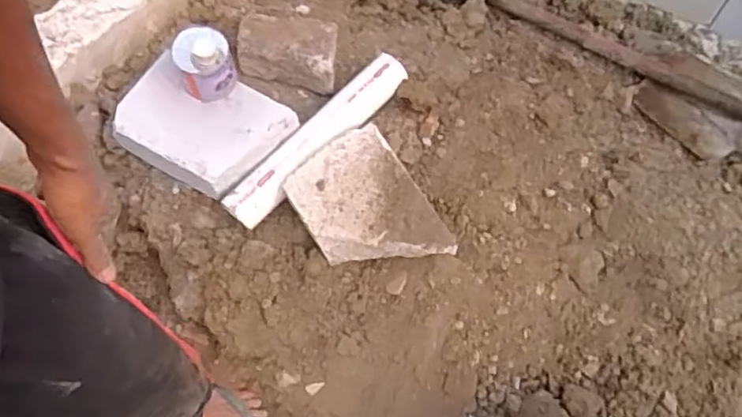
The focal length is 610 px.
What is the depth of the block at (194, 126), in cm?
114.5
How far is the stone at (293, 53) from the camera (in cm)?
124.3
